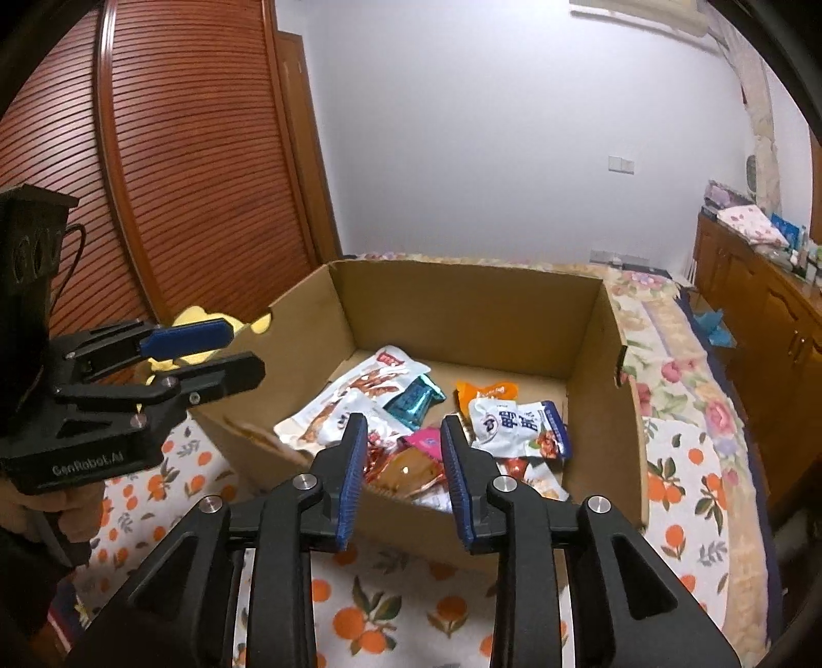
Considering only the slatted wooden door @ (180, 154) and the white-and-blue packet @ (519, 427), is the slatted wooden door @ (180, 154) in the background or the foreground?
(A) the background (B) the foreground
(A) the background
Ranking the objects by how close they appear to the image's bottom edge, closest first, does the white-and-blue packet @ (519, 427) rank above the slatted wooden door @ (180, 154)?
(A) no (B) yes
(B) yes
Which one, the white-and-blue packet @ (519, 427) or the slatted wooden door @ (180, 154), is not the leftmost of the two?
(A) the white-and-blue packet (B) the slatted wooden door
(A) the white-and-blue packet
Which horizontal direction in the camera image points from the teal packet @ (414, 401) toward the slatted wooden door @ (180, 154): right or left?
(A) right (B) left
(B) left
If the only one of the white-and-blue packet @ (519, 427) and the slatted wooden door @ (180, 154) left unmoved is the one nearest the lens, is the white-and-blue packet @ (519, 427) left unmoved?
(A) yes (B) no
(A) yes
